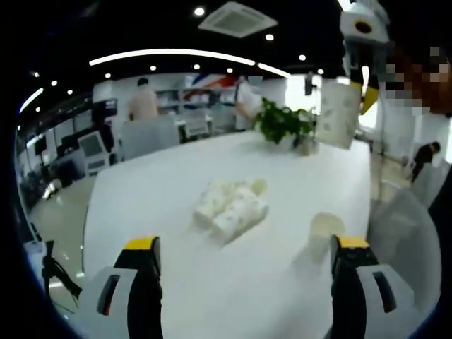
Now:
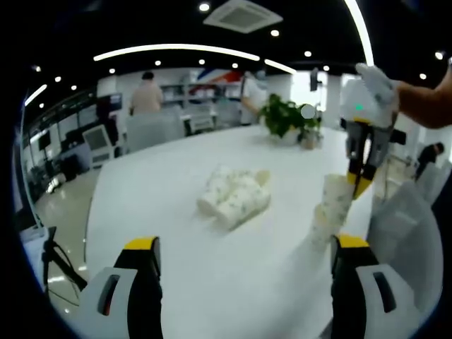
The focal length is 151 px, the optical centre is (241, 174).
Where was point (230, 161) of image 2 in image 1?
[226, 169]
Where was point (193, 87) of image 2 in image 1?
[188, 93]
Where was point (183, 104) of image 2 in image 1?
[179, 109]
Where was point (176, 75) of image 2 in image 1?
[171, 80]
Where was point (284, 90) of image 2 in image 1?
[279, 94]
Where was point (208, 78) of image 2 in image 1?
[203, 83]
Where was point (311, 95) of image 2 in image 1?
[306, 99]
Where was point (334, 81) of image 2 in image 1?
[328, 84]
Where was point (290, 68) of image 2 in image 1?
[285, 72]
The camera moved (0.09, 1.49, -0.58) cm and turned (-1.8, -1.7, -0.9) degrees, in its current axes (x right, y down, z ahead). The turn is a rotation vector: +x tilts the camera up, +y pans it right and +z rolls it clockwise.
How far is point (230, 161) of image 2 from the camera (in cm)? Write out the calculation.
In image 1: (226, 169)
Lens distortion: small
With the camera's turn undone = (226, 169) rotated by (1.8, 1.7, 0.9) degrees = (231, 164)
Parallax in y = 164 - 161 = 3 px, too small to triangulate
Depth: about 66.9 cm
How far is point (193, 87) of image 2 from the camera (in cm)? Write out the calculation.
In image 1: (188, 93)
Lens distortion: too large to triangulate
Depth: about 462.1 cm
